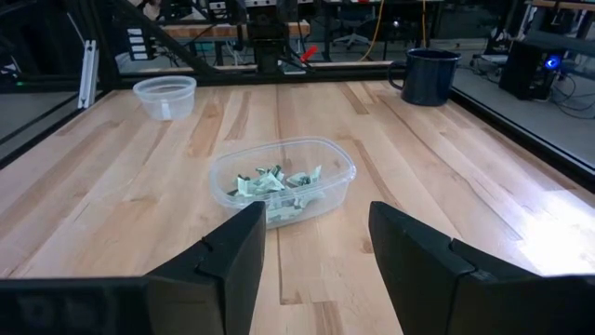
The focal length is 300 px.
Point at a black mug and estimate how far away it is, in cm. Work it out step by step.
Location: (430, 65)
Edges: (413, 104), (428, 50)
Size in pixels = sqrt((428 - 413)^2 + (104 - 50)^2) = 56 px
Actual size: about 11.0 cm
Distance from the camera = focal length * actual size / size in pixels = 300 * 11.0 / 56 = 58.9 cm
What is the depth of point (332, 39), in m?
3.536
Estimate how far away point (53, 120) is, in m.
0.530
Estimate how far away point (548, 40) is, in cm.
261.7
